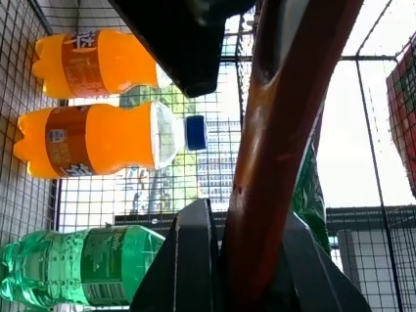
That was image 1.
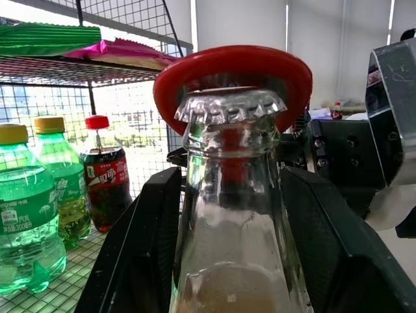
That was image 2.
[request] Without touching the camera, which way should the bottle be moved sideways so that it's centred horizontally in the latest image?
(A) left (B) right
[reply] B
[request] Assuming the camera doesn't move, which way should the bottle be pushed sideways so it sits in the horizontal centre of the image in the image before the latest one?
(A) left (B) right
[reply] B
